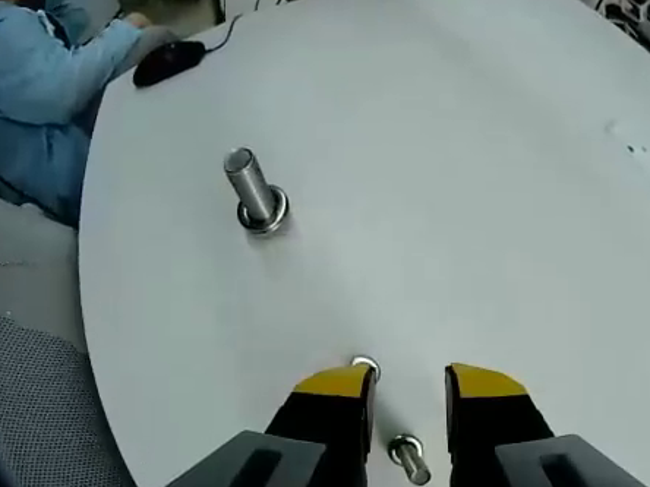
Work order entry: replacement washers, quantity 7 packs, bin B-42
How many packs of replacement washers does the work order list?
The work order lists 7 packs of replacement washers.
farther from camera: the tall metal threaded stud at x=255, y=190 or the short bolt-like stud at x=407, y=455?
The tall metal threaded stud
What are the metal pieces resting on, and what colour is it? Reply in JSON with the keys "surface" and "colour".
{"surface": "table", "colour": "white"}
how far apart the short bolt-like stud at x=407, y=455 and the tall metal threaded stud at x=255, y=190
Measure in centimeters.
16.1 centimeters
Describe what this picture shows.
A gripper with yellow-tipped fingers is above a white table with metal bolts on it, with a black mouse near the edge and a person in blue in the background.
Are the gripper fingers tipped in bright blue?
No, they're tipped in yellow.
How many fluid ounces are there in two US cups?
Two US cups hold 16 US fluid ounces.
